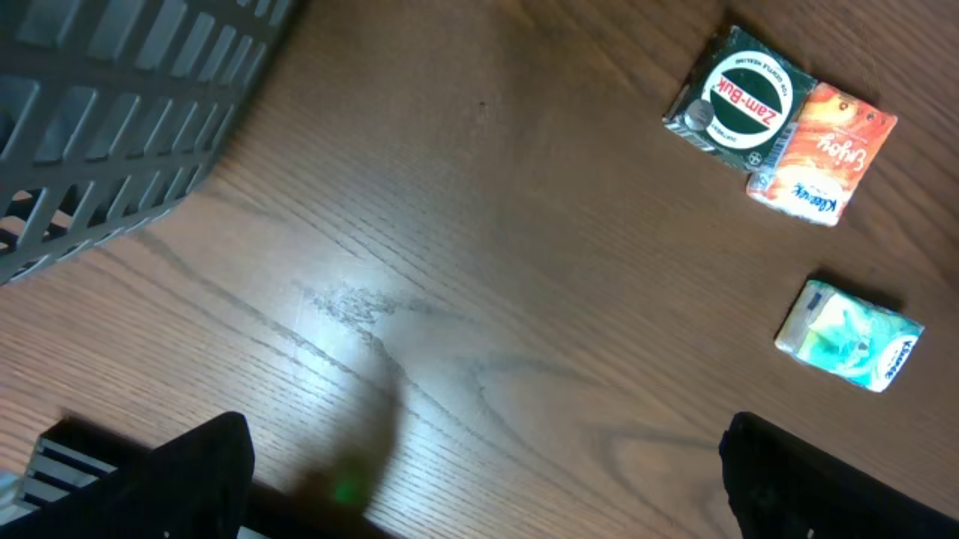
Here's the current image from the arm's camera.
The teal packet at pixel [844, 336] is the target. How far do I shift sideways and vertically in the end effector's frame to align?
right: 0.238 m / down: 0.106 m
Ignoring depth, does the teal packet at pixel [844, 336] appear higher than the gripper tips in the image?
yes
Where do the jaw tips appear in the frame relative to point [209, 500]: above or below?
above
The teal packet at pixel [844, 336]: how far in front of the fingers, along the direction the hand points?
~0.196 m
